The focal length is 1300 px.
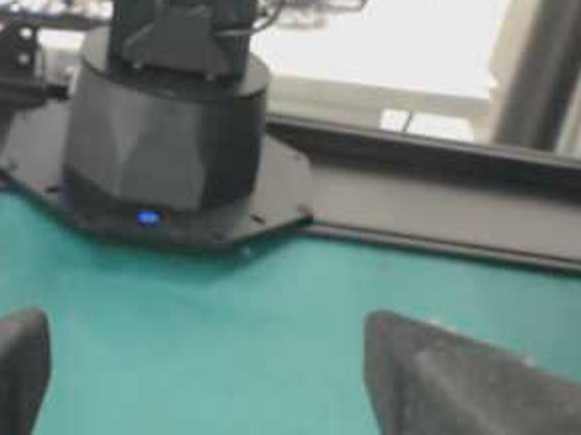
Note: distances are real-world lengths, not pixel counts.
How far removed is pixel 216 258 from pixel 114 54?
0.455ft

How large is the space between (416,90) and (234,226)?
1.473ft

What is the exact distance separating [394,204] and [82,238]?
0.766ft

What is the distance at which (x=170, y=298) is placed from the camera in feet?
2.418

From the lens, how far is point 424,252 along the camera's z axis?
0.838 meters

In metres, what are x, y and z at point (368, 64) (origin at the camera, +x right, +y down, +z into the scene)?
(0.073, -0.143, 1.235)

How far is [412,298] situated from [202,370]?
16.6 centimetres

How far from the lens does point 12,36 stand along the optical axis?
98.8 cm

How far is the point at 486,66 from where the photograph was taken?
50.74 inches

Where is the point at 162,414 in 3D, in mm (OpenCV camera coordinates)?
(-63, 97, 634)

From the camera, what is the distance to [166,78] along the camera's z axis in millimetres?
794

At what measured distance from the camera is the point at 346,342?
0.726 metres

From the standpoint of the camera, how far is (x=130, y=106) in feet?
2.550

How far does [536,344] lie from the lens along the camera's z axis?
76.3cm

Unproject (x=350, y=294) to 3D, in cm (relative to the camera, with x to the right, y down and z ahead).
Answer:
(3.6, 4.6, 77.8)

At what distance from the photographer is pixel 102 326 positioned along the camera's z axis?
0.698 meters

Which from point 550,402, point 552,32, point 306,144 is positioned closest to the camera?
point 550,402

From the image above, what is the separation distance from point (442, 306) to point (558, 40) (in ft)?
6.106

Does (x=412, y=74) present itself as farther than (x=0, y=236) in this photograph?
Yes

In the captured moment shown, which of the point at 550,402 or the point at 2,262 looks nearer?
the point at 550,402

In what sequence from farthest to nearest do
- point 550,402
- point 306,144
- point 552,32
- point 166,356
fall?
1. point 552,32
2. point 306,144
3. point 166,356
4. point 550,402

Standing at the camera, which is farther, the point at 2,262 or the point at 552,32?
the point at 552,32

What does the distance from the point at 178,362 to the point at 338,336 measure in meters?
0.100
